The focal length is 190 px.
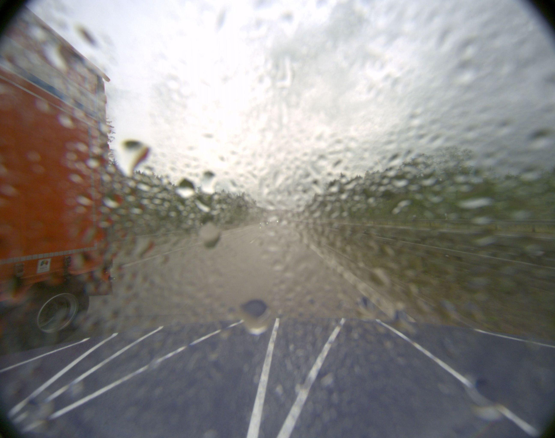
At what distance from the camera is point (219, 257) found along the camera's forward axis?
872cm

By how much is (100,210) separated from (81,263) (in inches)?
32.0

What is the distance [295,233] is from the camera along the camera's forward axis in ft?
66.8

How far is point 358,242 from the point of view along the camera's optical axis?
8.23 meters

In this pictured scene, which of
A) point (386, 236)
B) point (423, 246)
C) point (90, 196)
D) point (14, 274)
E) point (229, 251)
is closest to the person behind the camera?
point (14, 274)

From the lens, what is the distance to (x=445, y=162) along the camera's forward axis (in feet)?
241

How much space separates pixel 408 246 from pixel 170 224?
2170 centimetres

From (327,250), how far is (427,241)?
5521 millimetres

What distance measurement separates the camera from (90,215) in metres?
2.97

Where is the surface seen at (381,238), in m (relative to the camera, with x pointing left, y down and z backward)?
(-3.64, 0.61, -6.90)

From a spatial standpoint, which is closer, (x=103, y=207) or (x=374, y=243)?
(x=103, y=207)

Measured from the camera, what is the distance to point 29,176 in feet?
7.24

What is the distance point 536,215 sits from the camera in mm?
22094

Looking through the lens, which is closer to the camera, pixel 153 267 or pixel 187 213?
pixel 153 267

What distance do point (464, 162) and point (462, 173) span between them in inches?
175

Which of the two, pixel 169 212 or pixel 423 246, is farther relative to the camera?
pixel 169 212

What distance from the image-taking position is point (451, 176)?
69834 millimetres

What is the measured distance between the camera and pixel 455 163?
222ft

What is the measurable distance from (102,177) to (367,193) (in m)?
76.2

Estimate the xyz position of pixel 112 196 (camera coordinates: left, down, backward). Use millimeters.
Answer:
(2714, -397, -3194)

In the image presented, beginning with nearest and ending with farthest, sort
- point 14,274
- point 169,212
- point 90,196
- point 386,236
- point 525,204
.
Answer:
point 14,274 < point 90,196 < point 386,236 < point 169,212 < point 525,204

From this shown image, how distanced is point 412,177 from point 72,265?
89853 millimetres

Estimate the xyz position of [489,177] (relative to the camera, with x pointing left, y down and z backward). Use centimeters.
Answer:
(-5180, -1068, -4786)
